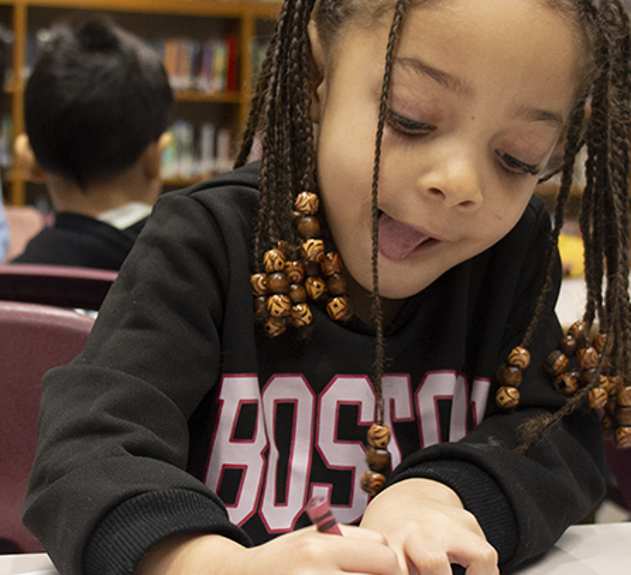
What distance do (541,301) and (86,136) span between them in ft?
4.55

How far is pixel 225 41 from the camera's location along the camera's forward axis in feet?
20.3

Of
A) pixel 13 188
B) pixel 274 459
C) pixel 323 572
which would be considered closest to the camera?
pixel 323 572

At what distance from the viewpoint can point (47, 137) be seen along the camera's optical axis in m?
2.23

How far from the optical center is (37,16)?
607cm

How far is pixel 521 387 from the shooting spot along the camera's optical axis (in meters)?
0.96

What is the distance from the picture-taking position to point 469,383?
1.02 meters

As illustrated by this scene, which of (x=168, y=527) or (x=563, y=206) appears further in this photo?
(x=563, y=206)

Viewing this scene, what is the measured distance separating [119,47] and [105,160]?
0.75ft

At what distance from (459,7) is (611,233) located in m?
0.24

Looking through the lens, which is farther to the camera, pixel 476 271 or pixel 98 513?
pixel 476 271

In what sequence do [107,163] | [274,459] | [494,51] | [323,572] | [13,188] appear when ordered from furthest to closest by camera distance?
[13,188]
[107,163]
[274,459]
[494,51]
[323,572]

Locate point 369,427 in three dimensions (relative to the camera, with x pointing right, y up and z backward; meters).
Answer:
(0.04, -0.11, -0.95)

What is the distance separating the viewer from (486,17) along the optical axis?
31.6 inches

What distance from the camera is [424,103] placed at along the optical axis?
0.80m

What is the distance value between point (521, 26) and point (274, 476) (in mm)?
381

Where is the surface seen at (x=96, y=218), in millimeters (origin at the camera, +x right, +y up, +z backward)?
(-368, 116, -2084)

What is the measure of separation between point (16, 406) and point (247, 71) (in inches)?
199

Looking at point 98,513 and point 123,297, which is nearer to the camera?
point 98,513

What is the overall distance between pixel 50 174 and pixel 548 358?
1508mm

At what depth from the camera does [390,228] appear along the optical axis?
34.1 inches

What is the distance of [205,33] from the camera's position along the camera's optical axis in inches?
249

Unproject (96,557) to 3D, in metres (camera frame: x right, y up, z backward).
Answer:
(-0.12, -0.15, -0.67)
